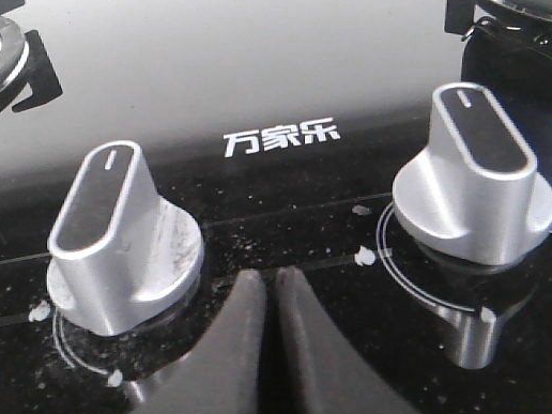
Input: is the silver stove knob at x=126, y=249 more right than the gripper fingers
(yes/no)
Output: no
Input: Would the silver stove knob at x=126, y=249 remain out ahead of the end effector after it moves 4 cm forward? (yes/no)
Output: no
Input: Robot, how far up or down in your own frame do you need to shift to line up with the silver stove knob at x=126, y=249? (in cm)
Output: up: 0.5 cm
